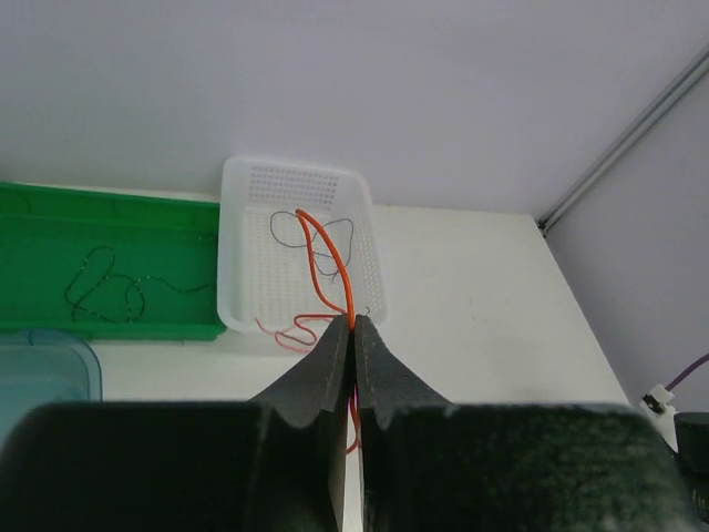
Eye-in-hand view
<question>Pixel (371, 68) is how far from the camera (m)?</question>
<answer>0.683 metres, roughly.</answer>
<question>Which has the lower depth value, pixel (287, 218) or pixel (31, 443)?</question>
<answer>I'd say pixel (31, 443).</answer>
<question>Give the depth of pixel (160, 171) relative to the camera. Give it in m.</question>
<answer>Its depth is about 0.779 metres.</answer>
<question>Which is the far one, pixel (633, 119) or pixel (400, 79)?</question>
<answer>Pixel (633, 119) sits farther back.</answer>
<question>Need depth of pixel (201, 169) from the camera. Give it in m.</question>
<answer>Around 0.794 metres.</answer>
<question>dist pixel (400, 79) to pixel (160, 171) (m)?</question>
<answer>Around 0.449 metres.</answer>
